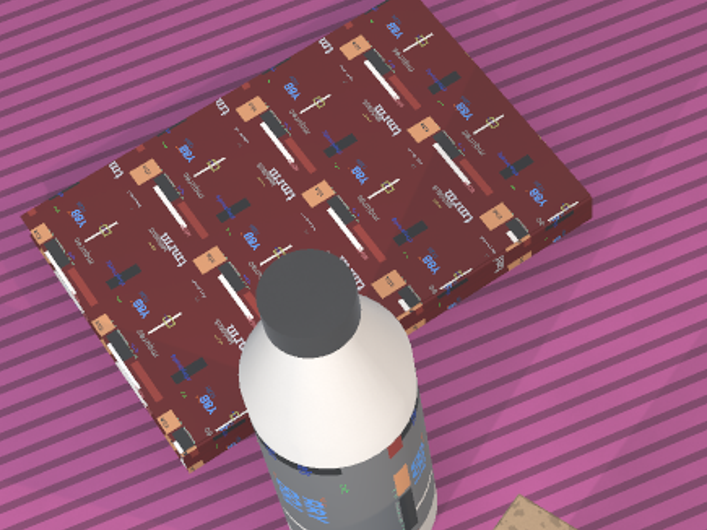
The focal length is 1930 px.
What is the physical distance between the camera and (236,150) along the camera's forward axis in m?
0.77

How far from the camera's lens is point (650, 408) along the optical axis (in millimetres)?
716

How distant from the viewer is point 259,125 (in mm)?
777

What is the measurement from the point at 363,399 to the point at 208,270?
0.17m

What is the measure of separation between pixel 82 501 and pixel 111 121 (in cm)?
17.0

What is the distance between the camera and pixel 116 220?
76.2 cm

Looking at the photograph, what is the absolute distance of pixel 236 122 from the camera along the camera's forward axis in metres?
0.78

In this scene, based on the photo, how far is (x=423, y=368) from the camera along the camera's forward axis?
2.409ft

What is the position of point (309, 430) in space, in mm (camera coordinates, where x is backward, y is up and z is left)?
(-595, -51, 13)

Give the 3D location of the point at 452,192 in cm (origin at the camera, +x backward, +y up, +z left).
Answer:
(-75.2, 2.8, -3.9)

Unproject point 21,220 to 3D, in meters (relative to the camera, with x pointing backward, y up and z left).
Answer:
(-0.786, 0.018, 0.134)

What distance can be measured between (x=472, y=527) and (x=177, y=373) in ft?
0.41

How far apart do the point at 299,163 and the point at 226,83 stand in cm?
6.4

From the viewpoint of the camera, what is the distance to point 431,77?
2.559 ft

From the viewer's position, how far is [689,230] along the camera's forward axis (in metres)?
0.75

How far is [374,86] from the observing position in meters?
0.78
